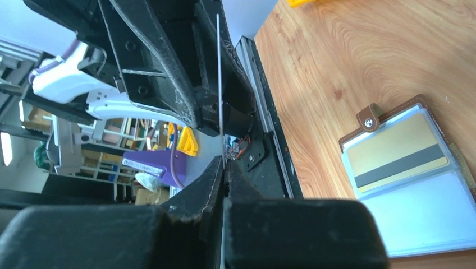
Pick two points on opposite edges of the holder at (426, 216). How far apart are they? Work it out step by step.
Actual span ≈ 14.4 cm
Opposite edges: (368, 108), (445, 251)
Apparent span = √((445 - 368)² + (251 - 108)²) = 162 px
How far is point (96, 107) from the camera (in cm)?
44.7
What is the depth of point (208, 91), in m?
0.16
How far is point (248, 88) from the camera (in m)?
0.13
